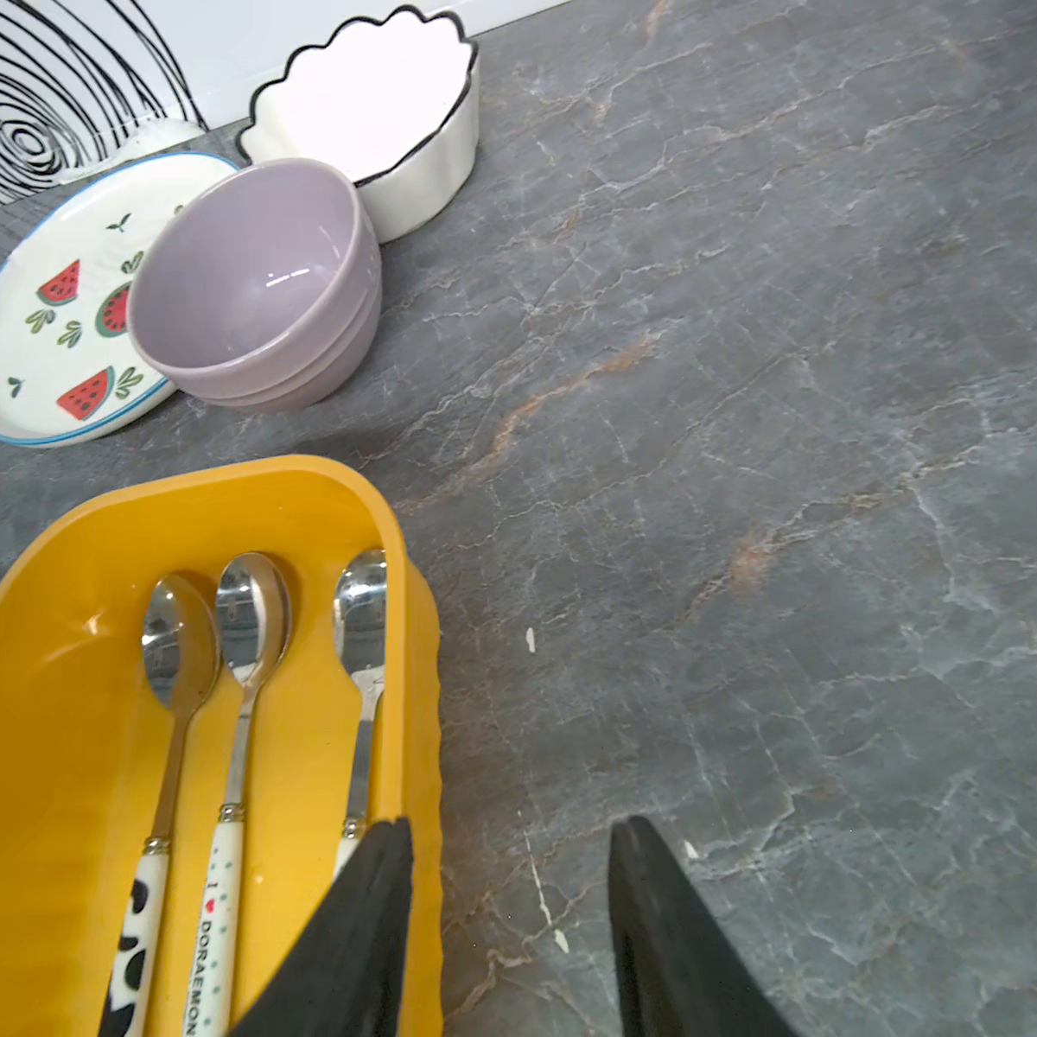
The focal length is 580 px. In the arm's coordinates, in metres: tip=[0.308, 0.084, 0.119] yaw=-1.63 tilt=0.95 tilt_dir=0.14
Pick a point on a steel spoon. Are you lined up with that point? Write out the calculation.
Steel spoon: pixel (181, 645)
Spot straight below the gripper: (602, 838)
Offset right in the picture ≈ -0.162 m
Offset up in the picture ≈ 0.064 m
Picture right, in the arm's axes = (cos(yaw), sin(yaw)) = (cos(-1.63), sin(-1.63)) = (-0.059, -0.998)
Picture up, in the arm's axes = (-sin(yaw), cos(yaw)) = (0.998, -0.059)
Move = offset right · picture right + offset up · picture up = -0.162 · (-0.059, -0.998) + 0.064 · (0.998, -0.059) = (0.073, 0.158) m
Goal = tip + move = (0.308, 0.084) + (0.073, 0.158) = (0.381, 0.242) m
Length of the move = √(0.073² + 0.158²) = 0.174 m
Lined up (within 0.02 m)? 0.174 ≥ 0.02, so no
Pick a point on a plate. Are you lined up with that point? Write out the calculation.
Plate: pixel (54, 376)
Spot straight below the gripper: (602, 838)
Offset right in the picture ≈ -0.310 m
Offset up in the picture ≈ 0.228 m
Picture right, in the arm's axes = (cos(yaw), sin(yaw)) = (cos(-1.63), sin(-1.63)) = (-0.059, -0.998)
Picture up, in the arm's axes = (-sin(yaw), cos(yaw)) = (0.998, -0.059)
Move = offset right · picture right + offset up · picture up = -0.310 · (-0.059, -0.998) + 0.228 · (0.998, -0.059) = (0.246, 0.296) m
Goal = tip + move = (0.308, 0.084) + (0.246, 0.296) = (0.554, 0.380) m
Length of the move = √(0.246² + 0.296²) = 0.385 m
Lined up (within 0.02 m)? 0.385 ≥ 0.02, so no
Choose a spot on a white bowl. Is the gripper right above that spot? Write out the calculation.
White bowl: pixel (372, 102)
Spot straight below the gripper: (602, 838)
Offset right in the picture ≈ -0.114 m
Offset up in the picture ≈ 0.380 m
Picture right, in the arm's axes = (cos(yaw), sin(yaw)) = (cos(-1.63), sin(-1.63)) = (-0.059, -0.998)
Picture up, in the arm's axes = (-sin(yaw), cos(yaw)) = (0.998, -0.059)
Move = offset right · picture right + offset up · picture up = -0.114 · (-0.059, -0.998) + 0.380 · (0.998, -0.059) = (0.386, 0.091) m
Goal = tip + move = (0.308, 0.084) + (0.386, 0.091) = (0.694, 0.175) m
Length of the move = √(0.386² + 0.091²) = 0.397 m
Lined up (within 0.02 m)? 0.397 ≥ 0.02, so no
